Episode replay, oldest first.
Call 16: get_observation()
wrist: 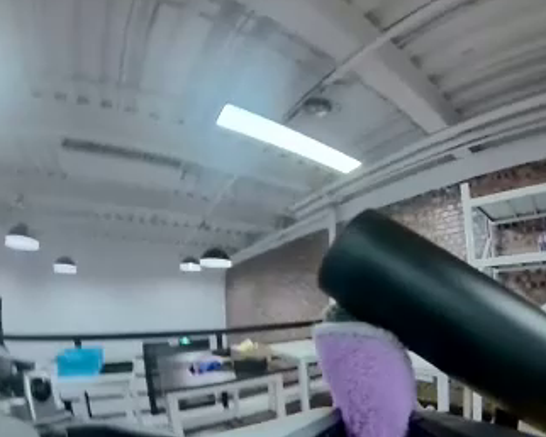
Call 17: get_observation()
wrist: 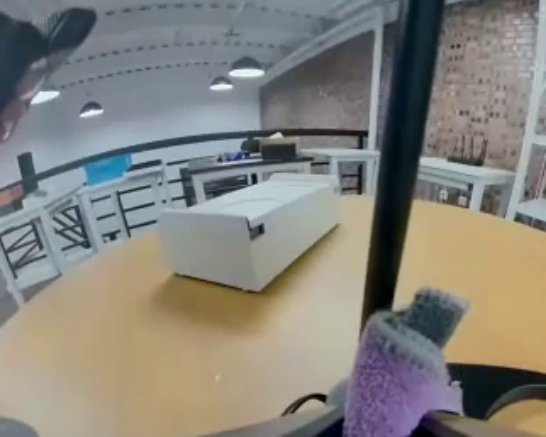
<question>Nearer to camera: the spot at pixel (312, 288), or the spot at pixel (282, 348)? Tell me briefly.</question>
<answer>The spot at pixel (282, 348) is nearer.</answer>
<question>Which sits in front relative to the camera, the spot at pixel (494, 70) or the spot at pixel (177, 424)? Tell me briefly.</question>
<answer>The spot at pixel (177, 424), by the look of it.</answer>
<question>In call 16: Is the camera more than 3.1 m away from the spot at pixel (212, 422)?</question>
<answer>No.</answer>
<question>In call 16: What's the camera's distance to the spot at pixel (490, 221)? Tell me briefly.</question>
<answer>1.6 m, roughly.</answer>
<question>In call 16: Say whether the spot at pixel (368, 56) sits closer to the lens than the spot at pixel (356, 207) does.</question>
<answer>Yes.</answer>
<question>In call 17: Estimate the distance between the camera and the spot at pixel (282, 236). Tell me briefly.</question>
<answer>0.3 m.</answer>
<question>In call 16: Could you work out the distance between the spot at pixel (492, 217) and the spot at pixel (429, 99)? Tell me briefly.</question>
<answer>That's roughly 1.1 m.</answer>
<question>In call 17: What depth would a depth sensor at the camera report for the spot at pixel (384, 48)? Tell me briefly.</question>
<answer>2.7 m from the camera.</answer>
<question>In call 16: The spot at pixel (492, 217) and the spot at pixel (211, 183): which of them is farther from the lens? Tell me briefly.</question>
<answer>That would be the spot at pixel (211, 183).</answer>
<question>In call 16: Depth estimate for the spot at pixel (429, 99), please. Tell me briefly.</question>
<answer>It's about 1.7 m away.</answer>
